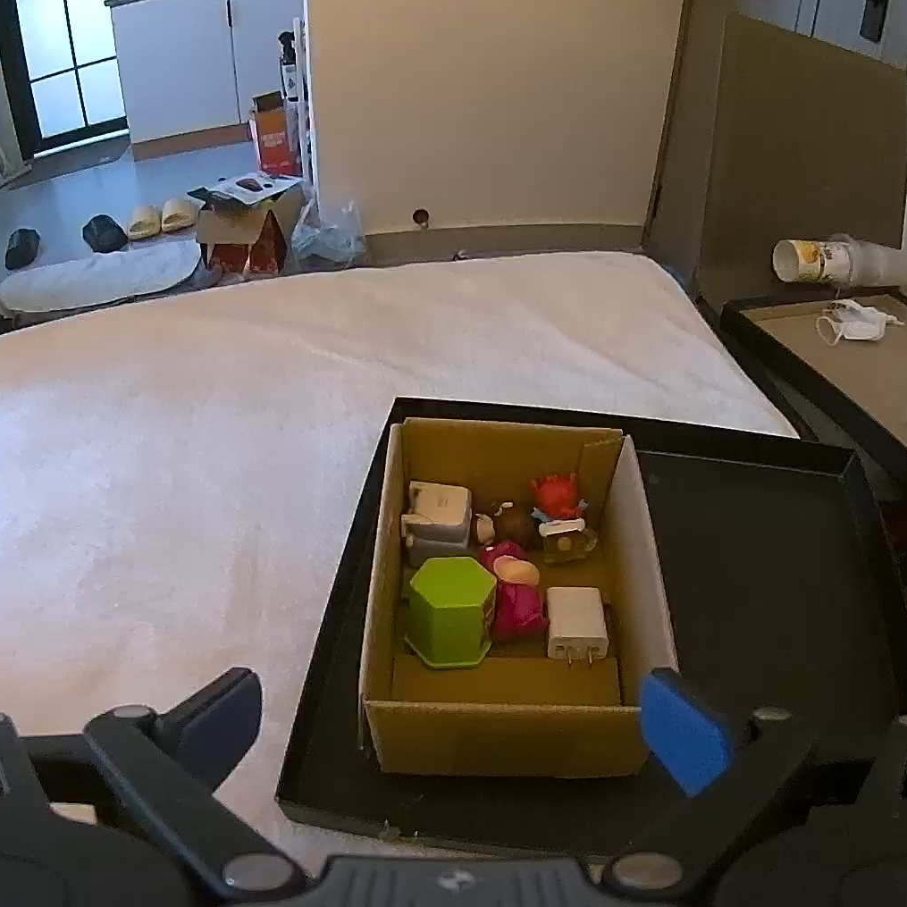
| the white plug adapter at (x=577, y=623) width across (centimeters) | 3.2 |
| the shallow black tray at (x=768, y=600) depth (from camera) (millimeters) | 407 |
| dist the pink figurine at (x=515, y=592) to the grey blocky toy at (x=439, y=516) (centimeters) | 6.3 |
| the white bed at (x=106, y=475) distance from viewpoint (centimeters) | 47.1 |
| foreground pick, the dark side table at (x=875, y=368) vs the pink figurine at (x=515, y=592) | pink figurine |
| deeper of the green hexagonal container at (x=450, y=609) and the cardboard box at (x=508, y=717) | green hexagonal container |
